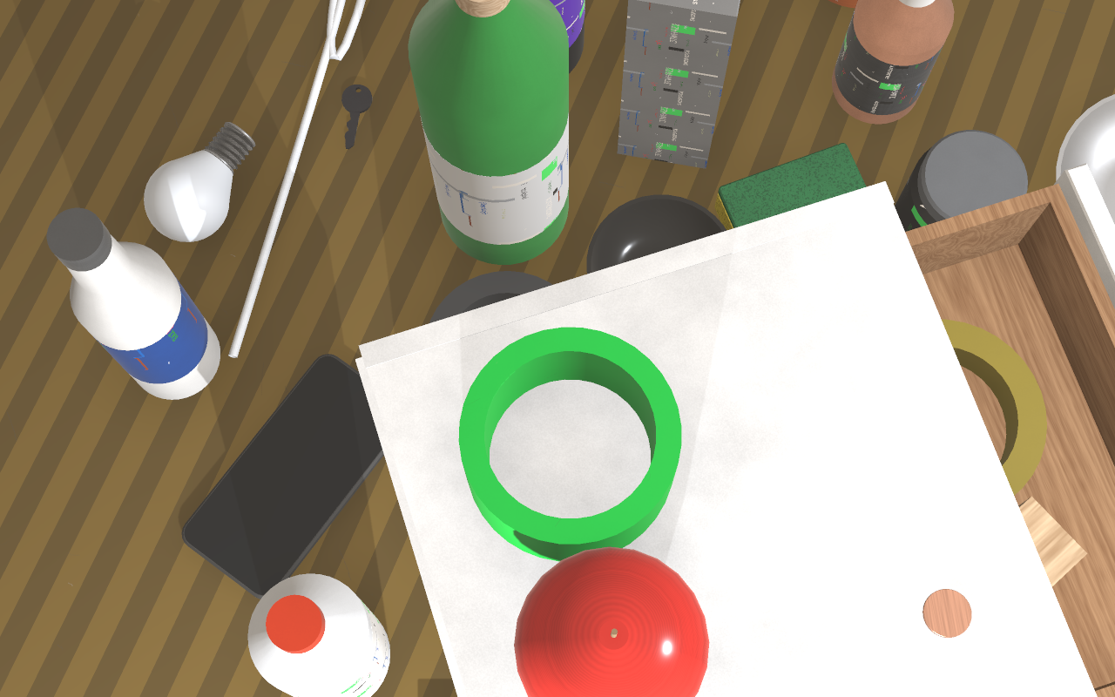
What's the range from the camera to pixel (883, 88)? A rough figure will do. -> 1079 millimetres
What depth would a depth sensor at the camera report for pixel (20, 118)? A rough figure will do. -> 1137 millimetres
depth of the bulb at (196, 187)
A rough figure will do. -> 1065 millimetres
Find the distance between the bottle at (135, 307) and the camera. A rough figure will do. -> 931 millimetres
